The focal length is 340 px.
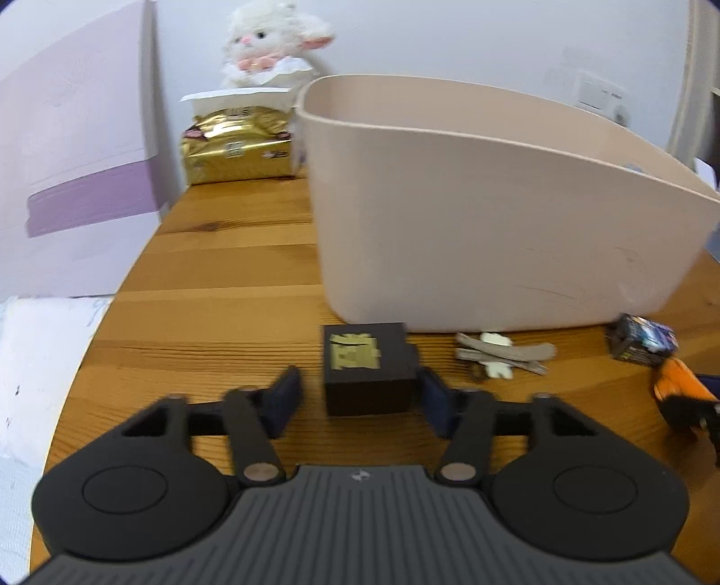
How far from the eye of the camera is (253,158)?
334 mm

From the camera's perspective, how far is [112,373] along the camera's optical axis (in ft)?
0.534

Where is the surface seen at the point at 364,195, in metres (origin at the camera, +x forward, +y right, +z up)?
(0.122, 0.001, 0.036)

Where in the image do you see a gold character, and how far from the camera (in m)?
(367, 362), 0.136 m

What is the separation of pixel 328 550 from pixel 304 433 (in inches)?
4.45

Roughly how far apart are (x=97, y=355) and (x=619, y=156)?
0.475 metres

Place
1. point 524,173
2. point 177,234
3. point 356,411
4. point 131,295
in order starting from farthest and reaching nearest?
1. point 177,234
2. point 131,295
3. point 356,411
4. point 524,173

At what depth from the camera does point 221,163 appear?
333 millimetres

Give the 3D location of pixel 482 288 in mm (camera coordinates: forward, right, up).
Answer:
(153, 58, 2)

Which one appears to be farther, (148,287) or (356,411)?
(148,287)

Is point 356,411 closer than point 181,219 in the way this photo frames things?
Yes

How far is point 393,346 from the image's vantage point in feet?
0.465

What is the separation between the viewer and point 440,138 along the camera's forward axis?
10.1 centimetres

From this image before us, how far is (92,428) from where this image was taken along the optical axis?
0.133 meters

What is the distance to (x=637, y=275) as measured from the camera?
149 mm

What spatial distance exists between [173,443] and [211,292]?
17.0 centimetres

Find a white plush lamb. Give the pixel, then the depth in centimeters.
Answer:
(270, 47), 34.5 centimeters

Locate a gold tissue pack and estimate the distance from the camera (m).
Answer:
(236, 146), 0.327 m

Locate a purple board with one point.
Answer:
(68, 180)

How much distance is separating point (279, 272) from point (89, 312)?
0.577m

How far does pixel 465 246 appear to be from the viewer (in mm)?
134
